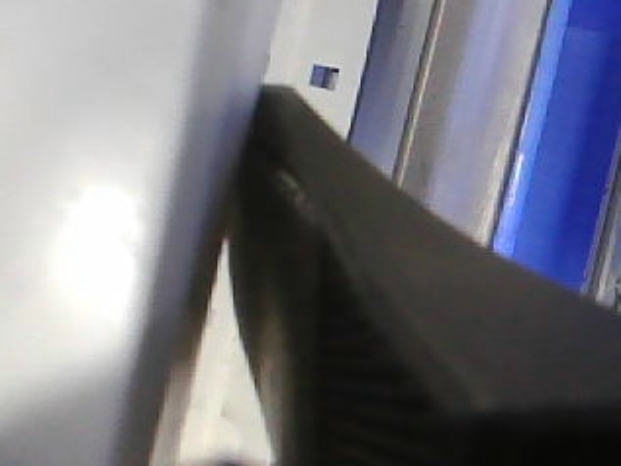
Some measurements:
the surface at (428,112) camera range - 28.8 centimetres
the surface at (202,42) z-depth - 8.8 centimetres
the surface at (465,349) camera depth - 6.7 centimetres
depth of the surface at (53,341) - 8.7 centimetres
depth to the surface at (6,122) - 9.0 centimetres
the surface at (191,59) depth - 8.7 centimetres
the surface at (6,122) → the surface at (53,341) length - 2.1 centimetres
